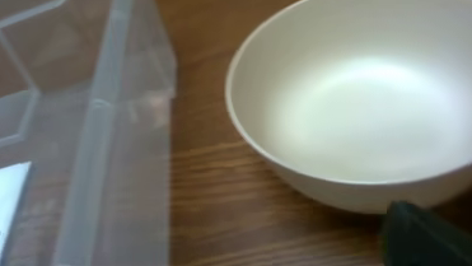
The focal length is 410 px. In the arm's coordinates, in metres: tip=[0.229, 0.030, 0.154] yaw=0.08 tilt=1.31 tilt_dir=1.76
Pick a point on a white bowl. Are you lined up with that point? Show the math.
White bowl: at (381, 94)
Spot straight below the gripper: below the image
Gap right in the image: about 0.093 m
Gap up in the image: about 0.170 m
Image right, in the arm's axes = (cos(yaw), sin(yaw)) = (cos(0.08), sin(0.08)) = (0.997, 0.080)
Image up, in the arm's axes = (-sin(yaw), cos(yaw)) = (-0.080, 0.997)
Move = gap right * image right + gap up * image up = 0.093 * (0.997, 0.080) + 0.170 * (-0.080, 0.997) = (0.079, 0.177) m
New position = tip + move = (0.229, 0.030) + (0.079, 0.177) = (0.308, 0.207) m
Distance to move = sqrt(0.079^2 + 0.177^2) = 0.194 m
Lined up (within 0.02 m)? 0.194 >= 0.02, so no
